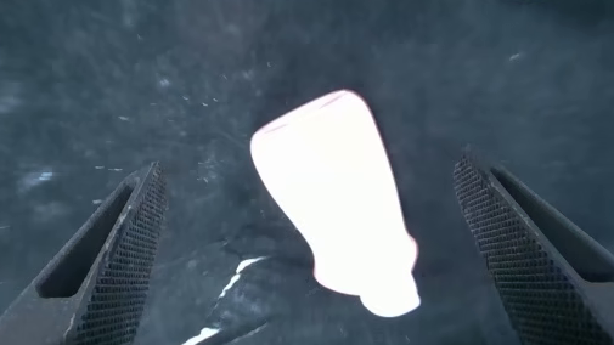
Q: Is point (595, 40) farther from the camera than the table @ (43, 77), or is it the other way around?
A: point (595, 40)
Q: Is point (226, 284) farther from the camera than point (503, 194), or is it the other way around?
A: point (226, 284)
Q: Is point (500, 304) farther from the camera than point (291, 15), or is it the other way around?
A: point (500, 304)
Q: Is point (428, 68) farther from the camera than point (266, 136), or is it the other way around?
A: point (428, 68)
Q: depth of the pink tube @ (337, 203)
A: 17.3 centimetres
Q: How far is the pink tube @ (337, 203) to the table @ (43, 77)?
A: 13.5 centimetres
